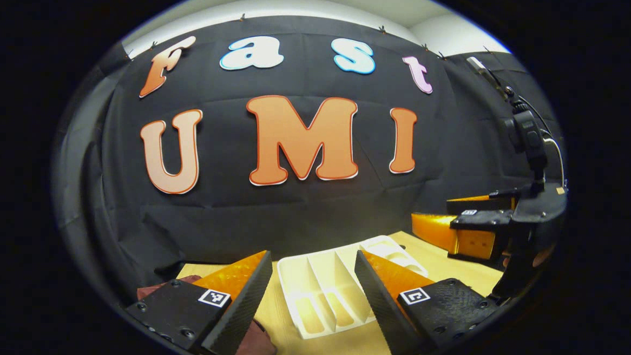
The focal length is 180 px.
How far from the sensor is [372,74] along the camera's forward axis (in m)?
0.559

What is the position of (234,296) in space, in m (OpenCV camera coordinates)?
(-0.043, 0.072, 0.064)

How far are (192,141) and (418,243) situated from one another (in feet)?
3.186

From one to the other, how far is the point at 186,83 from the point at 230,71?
0.167m

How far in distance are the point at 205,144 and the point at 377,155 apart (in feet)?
1.972

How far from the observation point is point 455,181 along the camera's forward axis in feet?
2.790

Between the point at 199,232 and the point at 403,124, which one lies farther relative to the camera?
the point at 403,124

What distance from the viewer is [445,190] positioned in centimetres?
82.5

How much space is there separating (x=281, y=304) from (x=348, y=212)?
1.499ft

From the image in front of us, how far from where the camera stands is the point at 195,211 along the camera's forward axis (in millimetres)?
489

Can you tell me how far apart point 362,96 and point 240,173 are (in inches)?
20.82

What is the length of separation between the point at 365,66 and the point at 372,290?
770 mm

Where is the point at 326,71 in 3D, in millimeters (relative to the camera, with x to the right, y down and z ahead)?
(44, -431, 513)

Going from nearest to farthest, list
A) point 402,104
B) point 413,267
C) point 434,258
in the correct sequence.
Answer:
1. point 413,267
2. point 434,258
3. point 402,104

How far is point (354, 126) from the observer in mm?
575

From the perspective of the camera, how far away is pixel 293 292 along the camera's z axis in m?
0.407

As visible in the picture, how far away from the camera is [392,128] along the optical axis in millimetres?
625

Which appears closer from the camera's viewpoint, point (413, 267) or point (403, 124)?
point (413, 267)

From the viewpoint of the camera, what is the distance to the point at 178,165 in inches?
17.32

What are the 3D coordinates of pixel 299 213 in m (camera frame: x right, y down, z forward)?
(-0.056, 0.145, 0.599)

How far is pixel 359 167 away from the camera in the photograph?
2.011 feet

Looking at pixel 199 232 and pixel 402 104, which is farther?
pixel 402 104

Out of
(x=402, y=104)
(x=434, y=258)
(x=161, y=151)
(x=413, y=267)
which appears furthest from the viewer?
(x=402, y=104)
